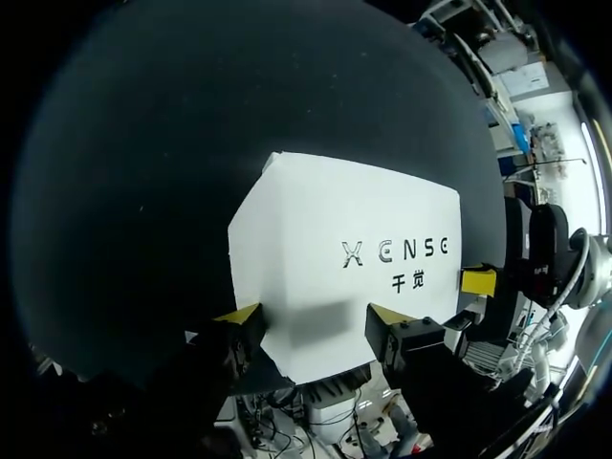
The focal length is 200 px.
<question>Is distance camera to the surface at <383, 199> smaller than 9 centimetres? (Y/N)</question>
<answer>N.</answer>
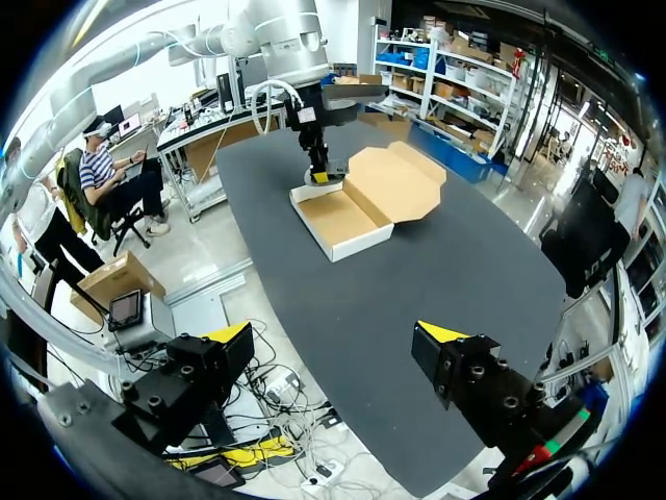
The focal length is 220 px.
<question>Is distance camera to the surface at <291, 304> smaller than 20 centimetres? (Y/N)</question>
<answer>N.</answer>
